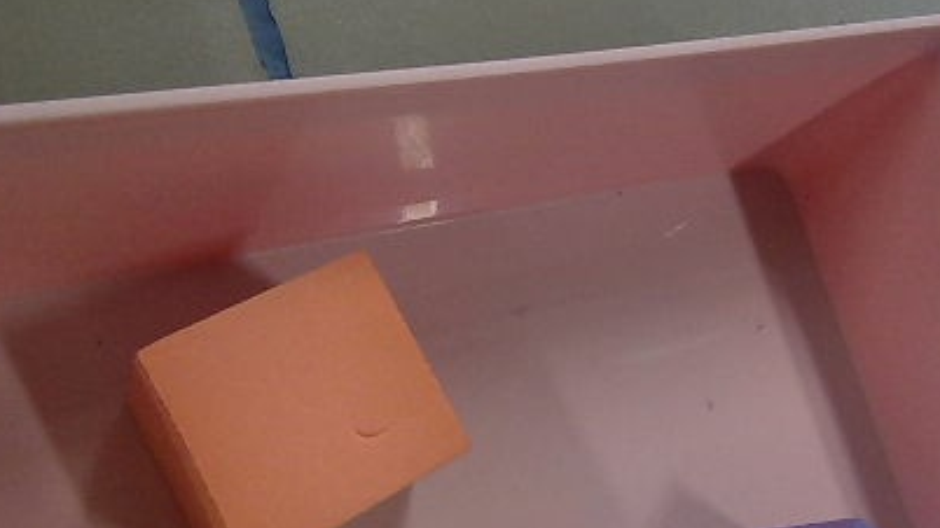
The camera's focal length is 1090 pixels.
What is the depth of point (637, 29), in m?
0.431
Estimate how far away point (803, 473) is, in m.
0.397
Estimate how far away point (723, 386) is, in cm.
39.3
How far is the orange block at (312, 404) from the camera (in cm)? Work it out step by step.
Real size ≈ 7.1 cm
Edge pixels: (169, 476), (420, 351)
Size in pixels = √((420 − 169)² + (476 − 351)²) = 280 px
Depth = focal length × real size ÷ size in pixels = 1090 × 7.1 ÷ 280 = 27.6 cm
